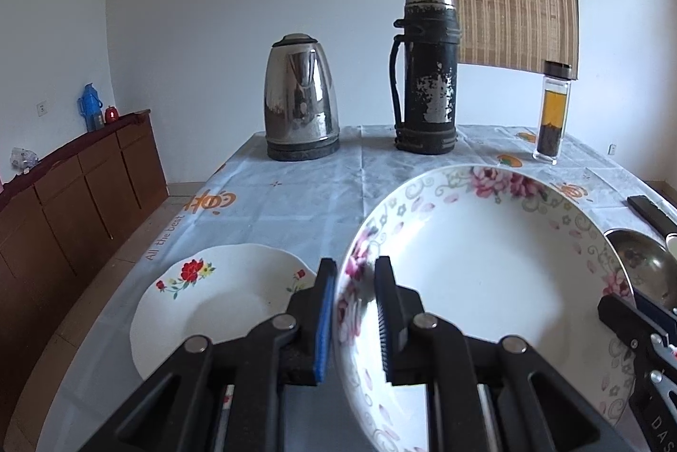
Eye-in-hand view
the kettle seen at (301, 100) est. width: 14.3 centimeters.
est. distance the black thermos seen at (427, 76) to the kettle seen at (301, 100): 24.2 centimeters.
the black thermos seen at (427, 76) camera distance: 50.1 centimeters.
